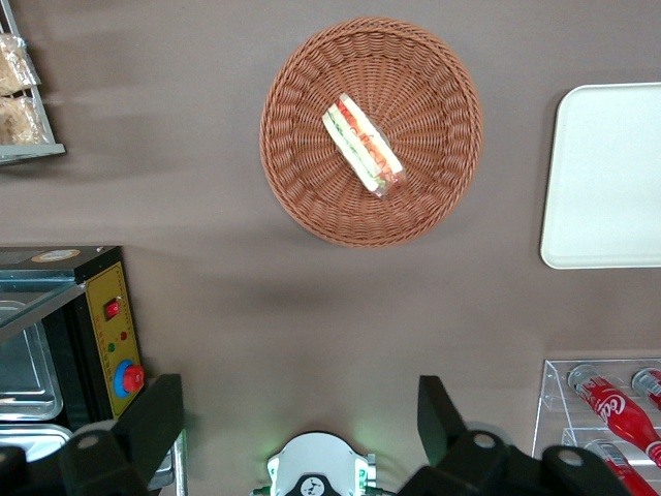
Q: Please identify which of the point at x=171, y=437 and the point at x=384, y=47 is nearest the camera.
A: the point at x=171, y=437
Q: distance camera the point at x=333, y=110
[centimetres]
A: 53.3 centimeters
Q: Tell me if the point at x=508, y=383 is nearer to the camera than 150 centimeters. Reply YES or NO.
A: YES
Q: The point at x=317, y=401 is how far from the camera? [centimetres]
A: 71.6 centimeters
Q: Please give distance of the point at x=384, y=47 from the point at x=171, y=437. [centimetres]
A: 51.6 centimeters
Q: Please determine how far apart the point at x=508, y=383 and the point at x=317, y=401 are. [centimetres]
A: 33.6 centimeters
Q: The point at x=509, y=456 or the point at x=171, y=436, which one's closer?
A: the point at x=509, y=456
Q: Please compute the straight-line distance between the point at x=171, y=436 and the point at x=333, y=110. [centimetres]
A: 47.2 centimeters
